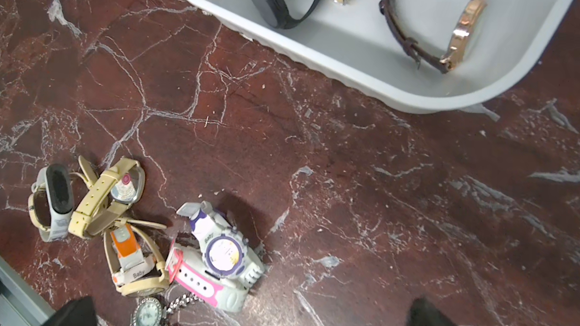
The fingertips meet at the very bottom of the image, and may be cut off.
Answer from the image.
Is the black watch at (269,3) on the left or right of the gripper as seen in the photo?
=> Right
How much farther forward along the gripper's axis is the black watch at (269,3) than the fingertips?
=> Roughly 19.2 centimeters
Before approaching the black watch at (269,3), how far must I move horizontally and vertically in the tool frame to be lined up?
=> 1.7 centimeters to the right; 6.0 centimeters up
